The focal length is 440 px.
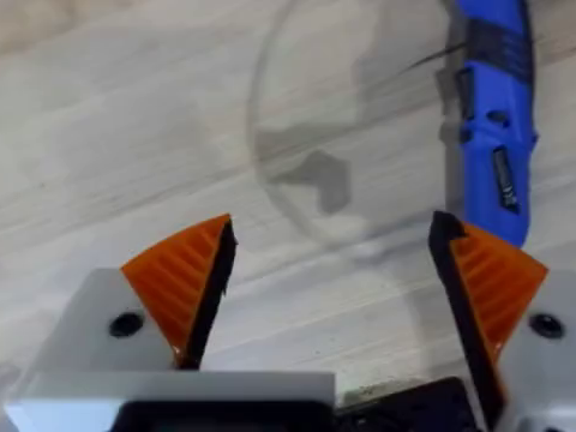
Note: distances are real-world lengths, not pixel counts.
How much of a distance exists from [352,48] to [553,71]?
150 mm

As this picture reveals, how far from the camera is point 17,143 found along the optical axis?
357 millimetres

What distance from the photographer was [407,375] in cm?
39.9

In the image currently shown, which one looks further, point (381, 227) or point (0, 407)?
point (0, 407)

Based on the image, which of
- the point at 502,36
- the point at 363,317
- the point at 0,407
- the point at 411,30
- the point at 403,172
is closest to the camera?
the point at 502,36

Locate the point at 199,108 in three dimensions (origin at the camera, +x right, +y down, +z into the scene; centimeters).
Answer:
(-6.6, -8.1, 33.8)

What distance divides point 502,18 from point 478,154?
0.288ft

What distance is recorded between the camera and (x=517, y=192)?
0.295 meters

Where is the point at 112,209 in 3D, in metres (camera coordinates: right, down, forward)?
(-0.141, -0.005, 0.368)

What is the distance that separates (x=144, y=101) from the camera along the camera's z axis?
339 millimetres

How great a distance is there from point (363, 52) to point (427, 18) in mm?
51

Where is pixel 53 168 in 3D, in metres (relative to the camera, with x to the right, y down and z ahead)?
(-0.183, -0.037, 0.361)

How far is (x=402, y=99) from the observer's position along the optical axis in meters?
0.323

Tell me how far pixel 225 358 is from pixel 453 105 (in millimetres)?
292

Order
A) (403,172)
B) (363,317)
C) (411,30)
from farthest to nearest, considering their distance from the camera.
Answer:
(363,317) > (403,172) > (411,30)

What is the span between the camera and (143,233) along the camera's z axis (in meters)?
0.373

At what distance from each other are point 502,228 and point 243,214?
19.8cm

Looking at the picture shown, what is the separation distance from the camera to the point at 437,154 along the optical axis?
13.11 inches

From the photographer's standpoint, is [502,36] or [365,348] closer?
[502,36]

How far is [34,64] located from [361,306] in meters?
0.317

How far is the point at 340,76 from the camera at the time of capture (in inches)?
12.66

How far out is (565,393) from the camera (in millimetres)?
91

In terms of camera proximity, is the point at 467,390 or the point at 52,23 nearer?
the point at 52,23
